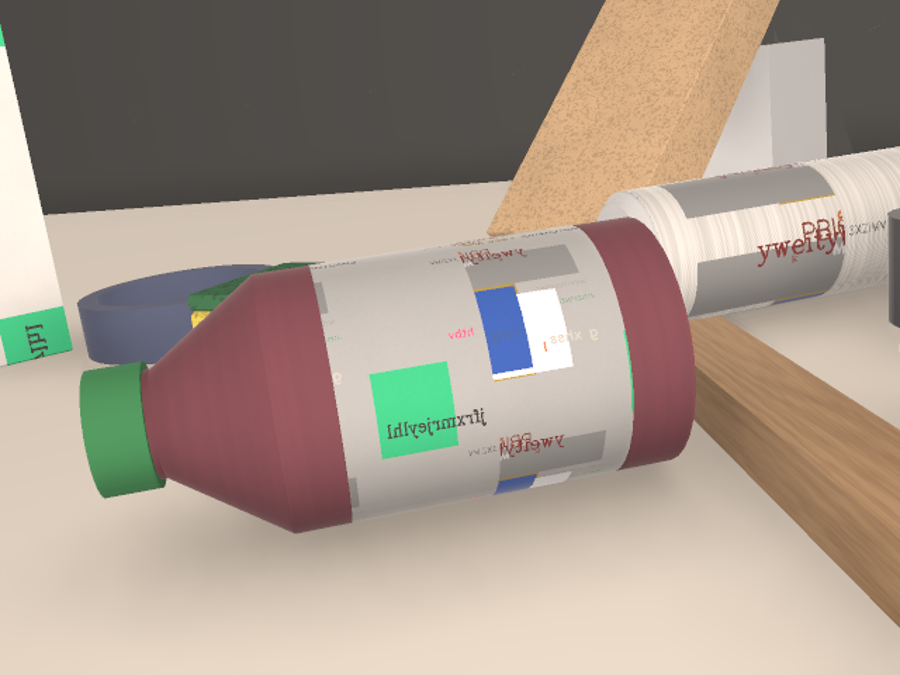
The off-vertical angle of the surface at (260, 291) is 70°.
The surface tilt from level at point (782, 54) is 90°.
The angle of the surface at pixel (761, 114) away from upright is 0°.
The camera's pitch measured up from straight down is 75°.
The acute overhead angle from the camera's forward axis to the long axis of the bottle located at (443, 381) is 80°.
